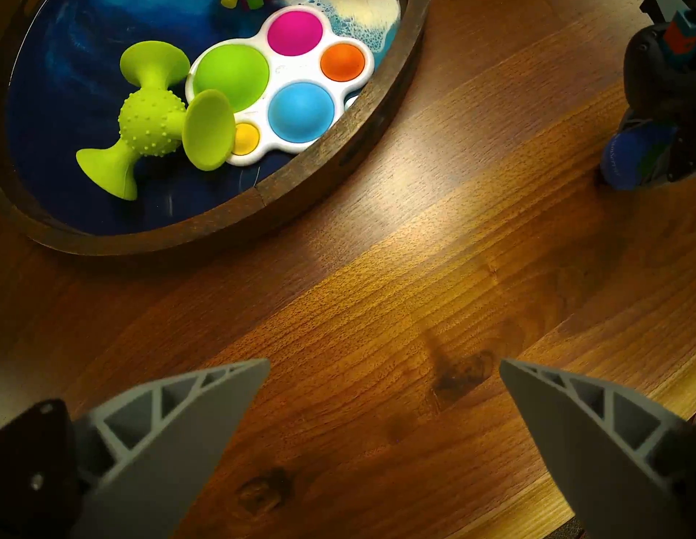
Between the knobbly lime suction-cup toy located at 150,121 and the white bubble board located at 292,76, the more distant from the lens is the white bubble board.
The straight-line distance between the point at 340,50 and the white bubble board located at 292,76 is 4.1 cm.
A string stretched from the point at 480,293 to the knobbly lime suction-cup toy located at 150,121 would measure 25.2 cm.
